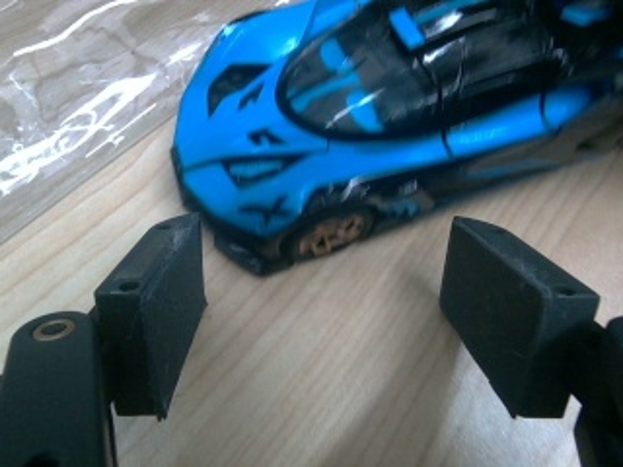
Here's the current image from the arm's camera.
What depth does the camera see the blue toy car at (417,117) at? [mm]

102 mm

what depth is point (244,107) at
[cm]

11.0 cm

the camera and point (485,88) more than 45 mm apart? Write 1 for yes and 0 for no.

1

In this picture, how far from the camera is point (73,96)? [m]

0.136 m

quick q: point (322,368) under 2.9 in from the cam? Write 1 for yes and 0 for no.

0

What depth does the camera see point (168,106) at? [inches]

5.4 in

